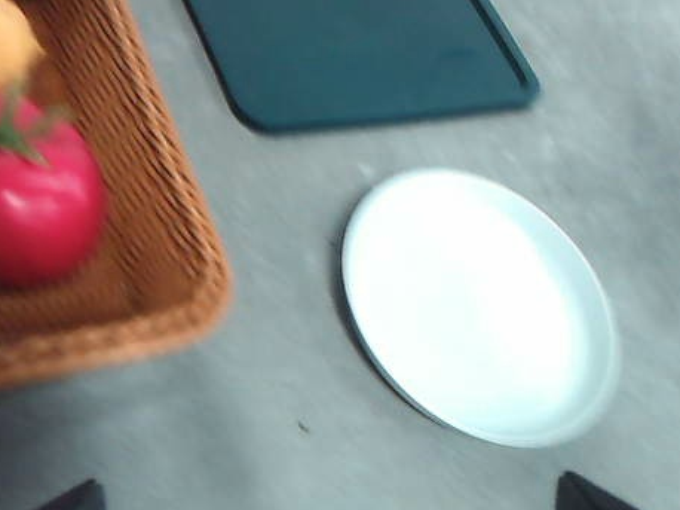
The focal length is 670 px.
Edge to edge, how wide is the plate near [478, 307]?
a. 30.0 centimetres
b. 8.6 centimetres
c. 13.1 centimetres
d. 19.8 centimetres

d

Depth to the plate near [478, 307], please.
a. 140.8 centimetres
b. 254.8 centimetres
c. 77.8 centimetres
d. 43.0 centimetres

d

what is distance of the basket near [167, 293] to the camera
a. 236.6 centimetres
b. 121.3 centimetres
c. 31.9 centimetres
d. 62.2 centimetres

c

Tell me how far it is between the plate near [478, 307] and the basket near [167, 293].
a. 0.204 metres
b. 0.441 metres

a

